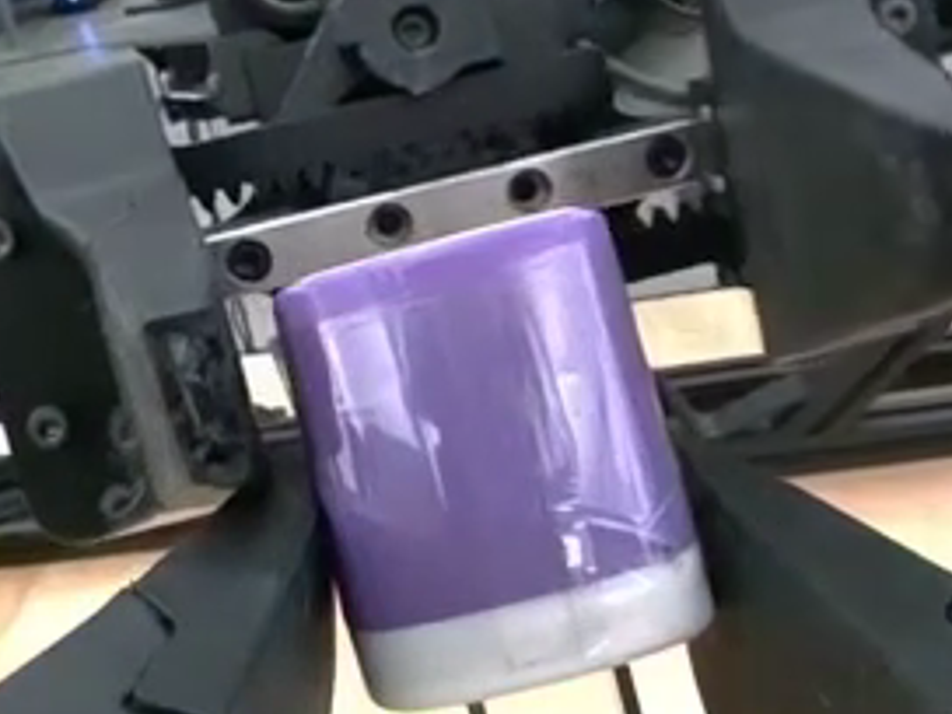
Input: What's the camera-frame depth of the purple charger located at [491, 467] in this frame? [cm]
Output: 8.8 cm.
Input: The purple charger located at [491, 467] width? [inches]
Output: 1.1 in.
